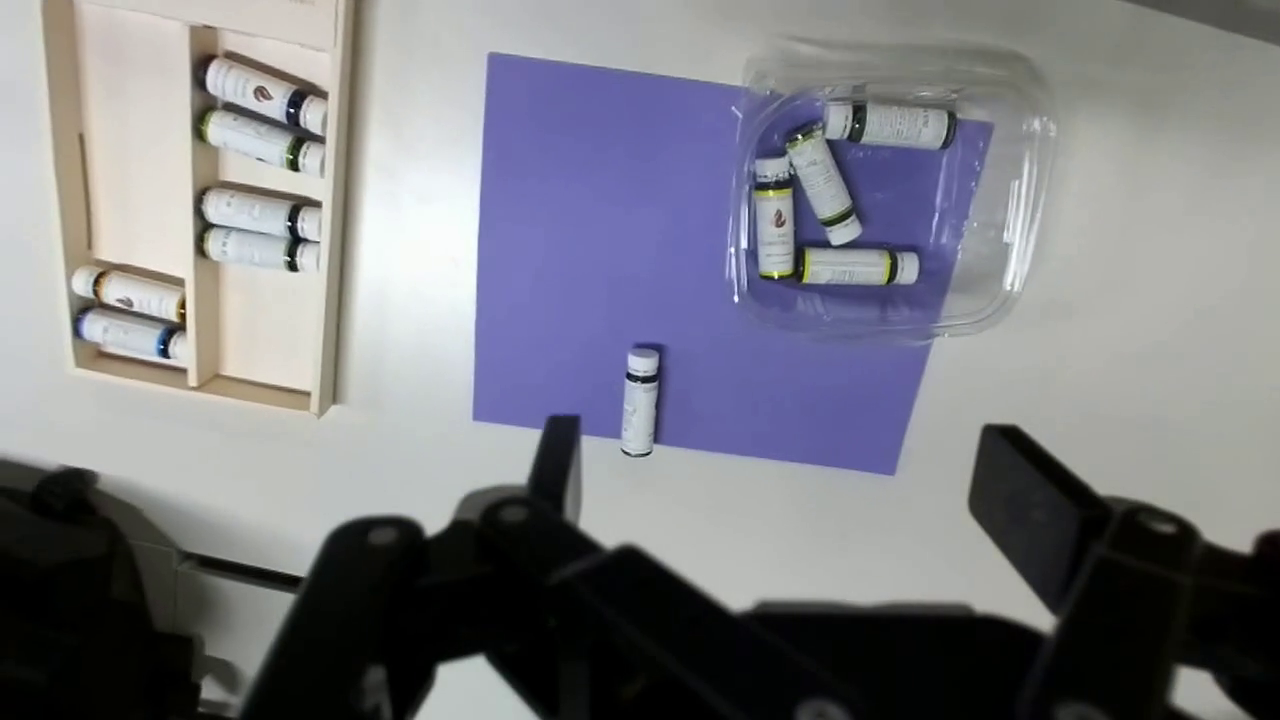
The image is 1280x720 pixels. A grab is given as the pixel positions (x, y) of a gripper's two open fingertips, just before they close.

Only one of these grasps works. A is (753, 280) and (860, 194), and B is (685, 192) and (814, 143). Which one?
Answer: A

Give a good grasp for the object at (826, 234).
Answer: [[738, 205], [870, 198]]

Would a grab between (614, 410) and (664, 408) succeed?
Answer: Yes

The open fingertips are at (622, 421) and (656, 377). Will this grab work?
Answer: No

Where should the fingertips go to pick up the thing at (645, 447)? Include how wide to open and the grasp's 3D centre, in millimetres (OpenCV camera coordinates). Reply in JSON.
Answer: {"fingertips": [[609, 399], [668, 401]], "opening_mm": 44, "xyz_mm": [-3, 27, 546]}

